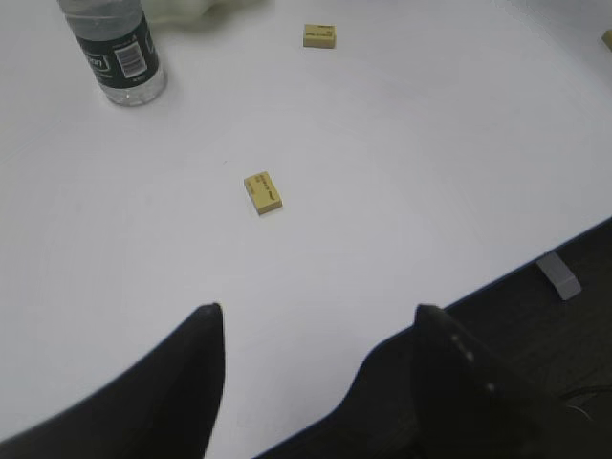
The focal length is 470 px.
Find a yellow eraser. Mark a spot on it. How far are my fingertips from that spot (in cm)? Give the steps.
Where the fingertips would meet: pixel (314, 336), depth ~ 12.0 cm
Yellow eraser: pixel (260, 186), depth ~ 38.6 cm
Forward = object depth - fingertip depth = 38.6 - 12.0 = 26.6 cm
Right of the fingertips ~ -4.0 cm
Down from the fingertips ~ -5.3 cm
Distance = sqrt(forward**2 + right**2 + down**2) = sqrt(26.6**2 + (-4.0)**2 + (-5.3)**2) = 27.4 cm
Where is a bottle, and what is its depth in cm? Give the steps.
Position in the image: (109, 28)
Edges: (87, 58), (147, 29)
Size in pixels = sqrt((147 - 87)**2 + (58 - 29)**2) = 67 px
Physical size ~ 5.5 cm
Distance from the camera = focal length * physical size / size in pixels = 470 * 5.5 / 67 = 38.6 cm
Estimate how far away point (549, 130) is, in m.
0.435
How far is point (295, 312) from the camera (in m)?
0.346
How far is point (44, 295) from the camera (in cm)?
34.9
